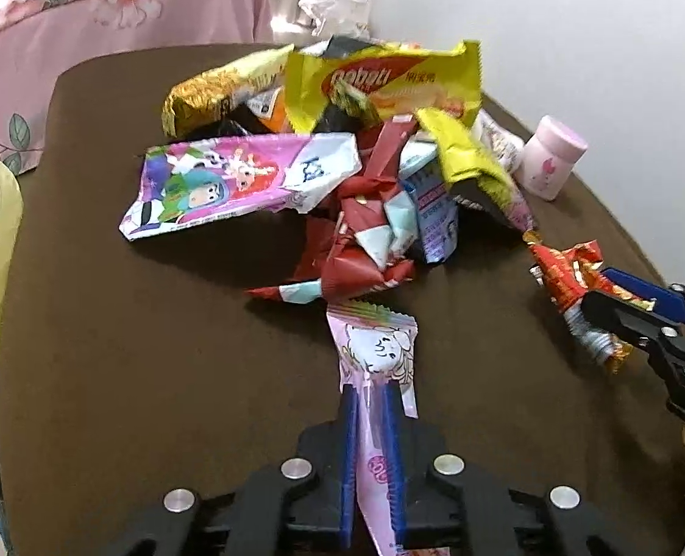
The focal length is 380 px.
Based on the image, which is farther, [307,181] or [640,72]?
[640,72]

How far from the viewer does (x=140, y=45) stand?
0.394 meters

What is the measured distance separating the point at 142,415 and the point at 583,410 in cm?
21.4

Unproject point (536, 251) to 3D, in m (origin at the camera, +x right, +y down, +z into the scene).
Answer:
(0.106, -0.016, 0.185)

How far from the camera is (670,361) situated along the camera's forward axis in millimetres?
108

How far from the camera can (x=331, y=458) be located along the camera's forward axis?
0.269ft

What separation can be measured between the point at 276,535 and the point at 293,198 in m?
0.123

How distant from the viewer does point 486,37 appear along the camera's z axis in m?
0.954

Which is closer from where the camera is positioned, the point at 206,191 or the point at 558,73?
the point at 206,191

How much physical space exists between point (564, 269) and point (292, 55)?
186 mm

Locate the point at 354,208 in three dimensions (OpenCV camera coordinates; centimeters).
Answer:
(0.5, -2.7, 14.6)

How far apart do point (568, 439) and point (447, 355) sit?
0.264ft

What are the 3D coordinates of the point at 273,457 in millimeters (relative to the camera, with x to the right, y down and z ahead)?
(-26, 64, 122)

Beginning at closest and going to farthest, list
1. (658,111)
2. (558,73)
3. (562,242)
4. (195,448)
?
1. (195,448)
2. (562,242)
3. (658,111)
4. (558,73)

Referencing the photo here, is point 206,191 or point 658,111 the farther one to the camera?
point 658,111

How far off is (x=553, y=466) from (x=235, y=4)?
0.600m

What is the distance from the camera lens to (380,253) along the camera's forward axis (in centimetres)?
13.8

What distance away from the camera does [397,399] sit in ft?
0.351

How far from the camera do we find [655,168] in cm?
54.4

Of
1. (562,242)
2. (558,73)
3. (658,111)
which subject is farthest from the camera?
(558,73)

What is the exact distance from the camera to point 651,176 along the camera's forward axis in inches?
22.06

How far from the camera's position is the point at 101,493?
0.096 meters

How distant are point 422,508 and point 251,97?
0.851ft
